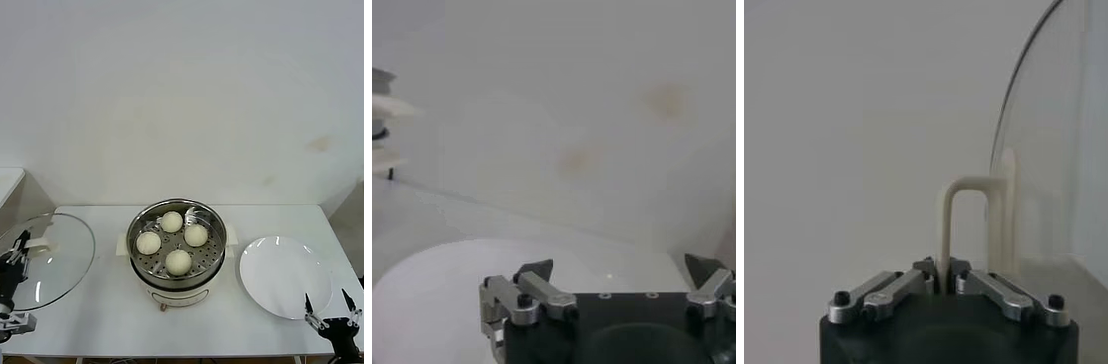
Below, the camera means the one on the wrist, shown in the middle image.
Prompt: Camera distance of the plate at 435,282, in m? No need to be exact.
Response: ~0.40 metres

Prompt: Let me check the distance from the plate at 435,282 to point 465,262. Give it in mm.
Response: ~57 millimetres

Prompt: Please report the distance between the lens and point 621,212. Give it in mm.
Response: ~728 millimetres

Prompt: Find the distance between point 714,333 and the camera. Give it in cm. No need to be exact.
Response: ~13 centimetres

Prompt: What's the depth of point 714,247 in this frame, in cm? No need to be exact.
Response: ~73 centimetres

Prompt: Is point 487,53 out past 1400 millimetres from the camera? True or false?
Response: false

